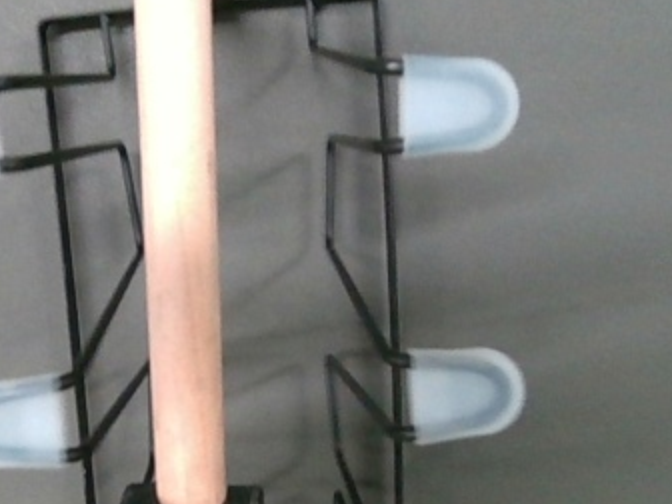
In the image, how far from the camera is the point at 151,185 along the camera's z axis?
0.437 feet

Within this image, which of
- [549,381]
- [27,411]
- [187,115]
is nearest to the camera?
[187,115]

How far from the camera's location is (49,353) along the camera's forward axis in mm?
305

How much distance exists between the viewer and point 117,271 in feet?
1.000

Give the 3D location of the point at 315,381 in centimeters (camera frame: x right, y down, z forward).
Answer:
(-0.9, 5.3, 32.0)

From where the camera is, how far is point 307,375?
1.047ft

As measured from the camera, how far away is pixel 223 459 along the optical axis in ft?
0.474

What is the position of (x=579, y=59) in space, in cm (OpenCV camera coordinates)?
(9.3, -7.5, 31.5)

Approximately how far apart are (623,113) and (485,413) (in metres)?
0.195

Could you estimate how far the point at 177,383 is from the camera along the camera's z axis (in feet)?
0.453

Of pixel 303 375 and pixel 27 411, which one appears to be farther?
pixel 303 375

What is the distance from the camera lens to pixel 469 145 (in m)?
0.153

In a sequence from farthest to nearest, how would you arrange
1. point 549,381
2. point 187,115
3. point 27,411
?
point 549,381 > point 27,411 > point 187,115

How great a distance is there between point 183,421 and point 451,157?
7.93 inches

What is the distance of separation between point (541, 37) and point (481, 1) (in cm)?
2.7

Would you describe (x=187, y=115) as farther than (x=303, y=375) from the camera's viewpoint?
No

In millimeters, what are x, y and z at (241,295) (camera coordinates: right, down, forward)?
(-39, 17, 312)

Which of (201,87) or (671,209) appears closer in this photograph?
(201,87)

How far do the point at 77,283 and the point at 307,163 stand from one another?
104mm

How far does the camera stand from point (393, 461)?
328mm

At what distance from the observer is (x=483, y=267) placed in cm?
32.2

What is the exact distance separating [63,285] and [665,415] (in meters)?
0.256

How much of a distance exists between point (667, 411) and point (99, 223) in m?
0.248
